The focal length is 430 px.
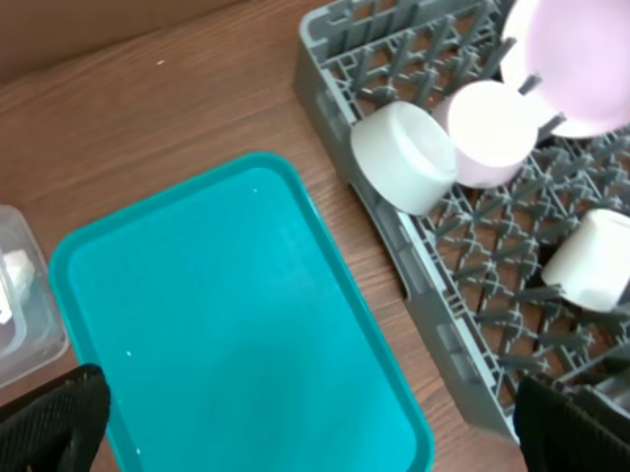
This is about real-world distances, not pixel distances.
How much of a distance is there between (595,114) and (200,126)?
0.455 metres

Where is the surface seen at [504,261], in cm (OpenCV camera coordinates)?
(22.4, 3.0, 50.4)

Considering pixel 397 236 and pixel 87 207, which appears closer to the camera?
pixel 397 236

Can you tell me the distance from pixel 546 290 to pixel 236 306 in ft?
1.092

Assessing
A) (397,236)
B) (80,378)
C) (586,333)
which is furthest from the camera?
(586,333)

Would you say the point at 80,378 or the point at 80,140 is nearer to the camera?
the point at 80,378

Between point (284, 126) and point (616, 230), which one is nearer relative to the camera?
point (616, 230)

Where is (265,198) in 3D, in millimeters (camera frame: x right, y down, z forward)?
(-60, -45, 516)

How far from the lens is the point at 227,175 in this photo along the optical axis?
51.4 cm

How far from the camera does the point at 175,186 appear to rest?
0.496m

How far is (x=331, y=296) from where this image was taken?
19.51 inches

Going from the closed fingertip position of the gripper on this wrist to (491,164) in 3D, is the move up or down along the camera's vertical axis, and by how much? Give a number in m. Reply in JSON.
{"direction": "up", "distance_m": 0.109}

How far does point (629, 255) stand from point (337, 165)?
1.033 feet

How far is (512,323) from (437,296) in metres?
0.135

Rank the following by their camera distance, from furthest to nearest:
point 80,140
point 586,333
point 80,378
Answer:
point 80,140, point 586,333, point 80,378

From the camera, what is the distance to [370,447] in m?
0.460

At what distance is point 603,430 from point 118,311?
490mm

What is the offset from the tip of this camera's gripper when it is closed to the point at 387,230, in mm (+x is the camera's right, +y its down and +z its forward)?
(80, -40, 368)

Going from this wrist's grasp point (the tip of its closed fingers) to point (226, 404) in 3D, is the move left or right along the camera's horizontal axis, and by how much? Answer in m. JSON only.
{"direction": "left", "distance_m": 0.095}

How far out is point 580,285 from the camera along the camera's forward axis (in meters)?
0.426

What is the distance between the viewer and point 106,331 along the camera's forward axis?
47.0 centimetres

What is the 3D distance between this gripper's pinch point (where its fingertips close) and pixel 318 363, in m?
0.398

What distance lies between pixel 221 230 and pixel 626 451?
47.0 centimetres

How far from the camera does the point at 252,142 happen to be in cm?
53.5

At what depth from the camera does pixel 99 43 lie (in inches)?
21.34

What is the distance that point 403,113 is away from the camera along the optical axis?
1.339ft

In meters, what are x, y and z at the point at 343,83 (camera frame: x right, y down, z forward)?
(0.035, -0.190, 0.532)
